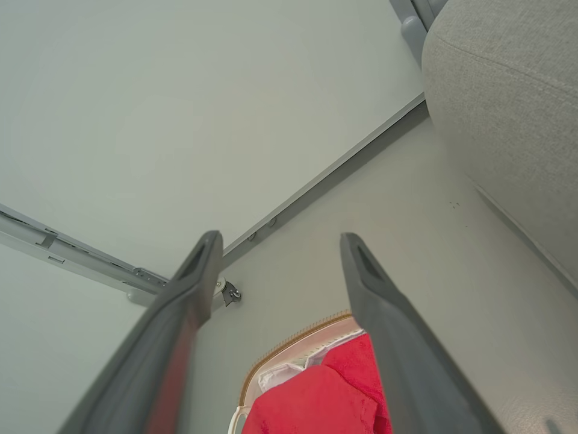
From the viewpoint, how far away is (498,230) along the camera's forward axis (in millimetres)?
500

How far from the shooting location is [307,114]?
0.669 m

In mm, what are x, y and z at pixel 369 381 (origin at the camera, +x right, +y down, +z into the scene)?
(103, 211, 383)

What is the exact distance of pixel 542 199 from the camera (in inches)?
10.17

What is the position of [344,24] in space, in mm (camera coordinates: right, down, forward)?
(105, -367, 563)

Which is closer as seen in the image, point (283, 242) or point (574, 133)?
point (574, 133)

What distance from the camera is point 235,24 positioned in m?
0.534

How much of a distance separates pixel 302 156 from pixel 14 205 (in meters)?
0.750

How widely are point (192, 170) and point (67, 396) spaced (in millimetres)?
554

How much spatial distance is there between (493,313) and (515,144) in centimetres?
29.8

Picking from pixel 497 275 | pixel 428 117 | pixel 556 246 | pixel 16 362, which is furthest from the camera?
pixel 428 117

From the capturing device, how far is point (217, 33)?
1.770 feet

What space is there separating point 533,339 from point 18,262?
3.186 ft

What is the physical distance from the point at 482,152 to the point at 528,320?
0.864ft

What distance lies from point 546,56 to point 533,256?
336 mm

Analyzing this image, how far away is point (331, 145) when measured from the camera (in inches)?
28.73

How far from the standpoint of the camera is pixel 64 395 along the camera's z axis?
22.04 inches

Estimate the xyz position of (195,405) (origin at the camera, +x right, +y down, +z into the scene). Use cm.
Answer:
(-24.7, 50.1, 76.3)

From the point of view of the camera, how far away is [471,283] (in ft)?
1.594

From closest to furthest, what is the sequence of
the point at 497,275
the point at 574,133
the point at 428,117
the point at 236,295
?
the point at 574,133, the point at 497,275, the point at 428,117, the point at 236,295

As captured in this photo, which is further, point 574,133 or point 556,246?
point 556,246

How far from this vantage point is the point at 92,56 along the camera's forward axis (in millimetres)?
524

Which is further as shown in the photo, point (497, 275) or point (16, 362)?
point (16, 362)
